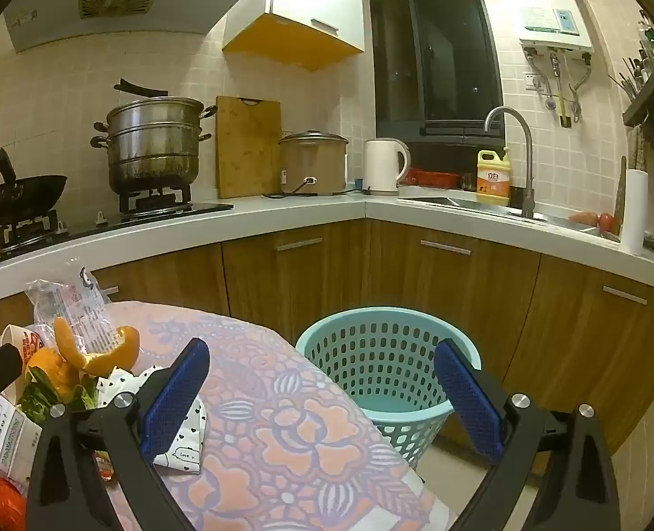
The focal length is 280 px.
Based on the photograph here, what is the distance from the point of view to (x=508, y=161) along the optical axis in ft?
2.869

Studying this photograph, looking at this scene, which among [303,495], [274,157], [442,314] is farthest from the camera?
[274,157]

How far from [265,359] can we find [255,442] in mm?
105

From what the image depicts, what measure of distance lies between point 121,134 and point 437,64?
1.422m

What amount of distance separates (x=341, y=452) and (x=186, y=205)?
2.351 ft

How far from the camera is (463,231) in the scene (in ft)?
1.975

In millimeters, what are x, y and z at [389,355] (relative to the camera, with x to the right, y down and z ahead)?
(121, 174, 506)

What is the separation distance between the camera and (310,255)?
71.4cm

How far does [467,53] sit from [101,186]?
66.47 inches

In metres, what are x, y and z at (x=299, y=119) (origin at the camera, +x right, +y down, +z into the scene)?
(-0.136, -0.723, 1.222)

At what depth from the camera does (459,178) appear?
1.120 m

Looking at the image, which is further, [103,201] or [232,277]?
[103,201]

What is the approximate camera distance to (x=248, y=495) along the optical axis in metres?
0.128

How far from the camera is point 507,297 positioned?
55.8 cm

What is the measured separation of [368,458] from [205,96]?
1.225 meters

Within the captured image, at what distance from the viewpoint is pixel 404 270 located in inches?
30.31

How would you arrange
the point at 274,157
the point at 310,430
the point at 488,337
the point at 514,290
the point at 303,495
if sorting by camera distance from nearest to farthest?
the point at 303,495 < the point at 310,430 < the point at 514,290 < the point at 488,337 < the point at 274,157

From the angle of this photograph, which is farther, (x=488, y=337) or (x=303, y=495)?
(x=488, y=337)

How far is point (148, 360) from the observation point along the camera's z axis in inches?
9.55

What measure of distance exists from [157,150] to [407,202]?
69.4 cm

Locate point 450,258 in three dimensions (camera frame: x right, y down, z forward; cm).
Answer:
(31.6, -1.8, 65.3)

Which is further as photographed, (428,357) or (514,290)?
(514,290)

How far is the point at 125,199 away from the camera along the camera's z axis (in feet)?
1.947
